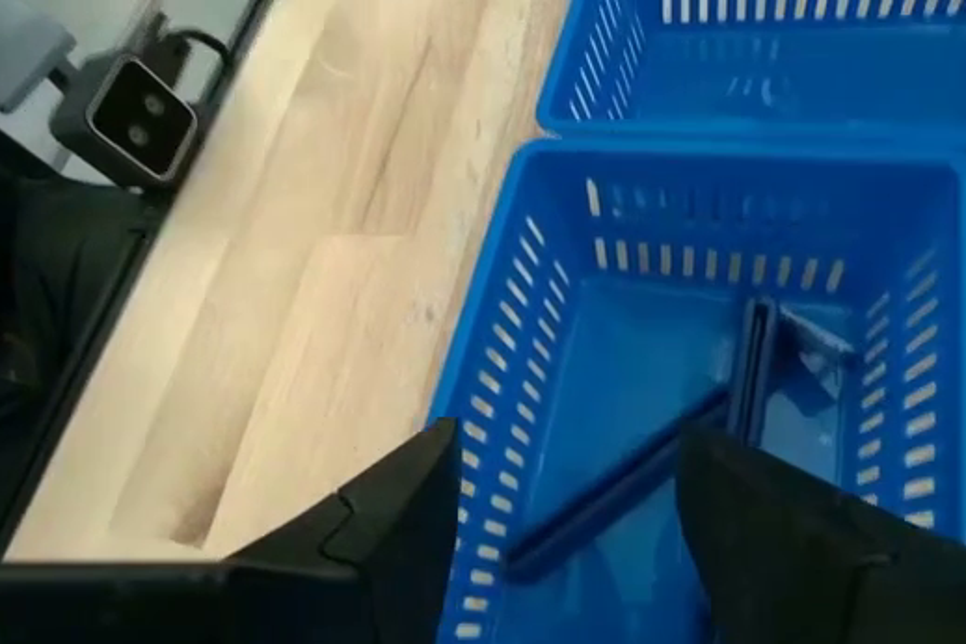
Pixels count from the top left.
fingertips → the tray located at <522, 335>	6 cm
